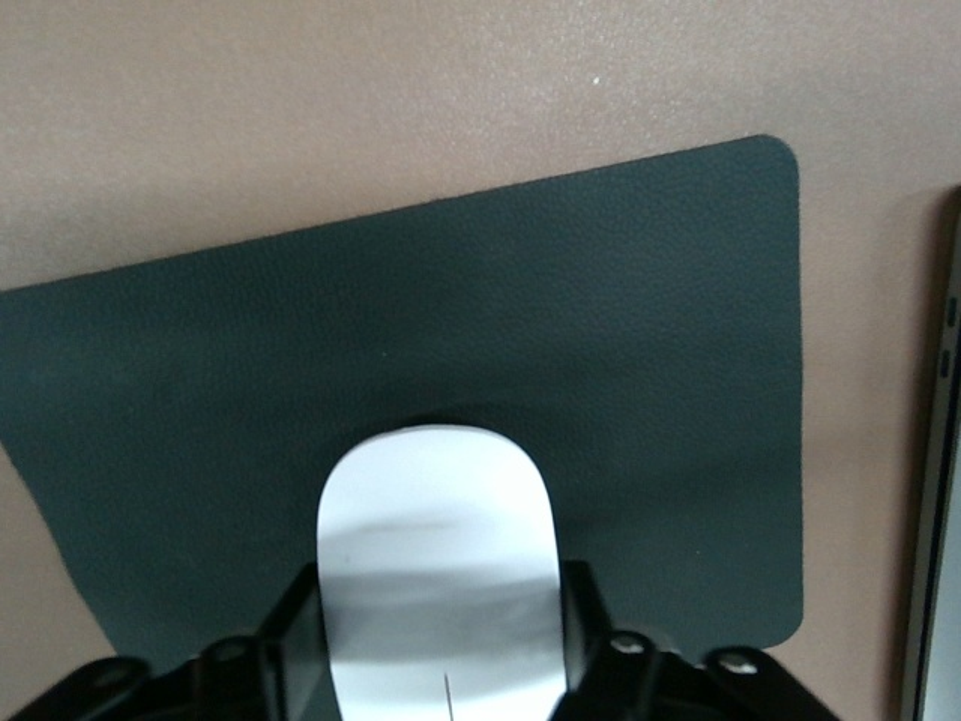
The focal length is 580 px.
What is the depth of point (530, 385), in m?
0.154
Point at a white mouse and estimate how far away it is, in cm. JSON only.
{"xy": [439, 567], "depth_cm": 14.4}
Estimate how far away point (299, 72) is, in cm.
12.6
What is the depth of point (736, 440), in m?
0.166
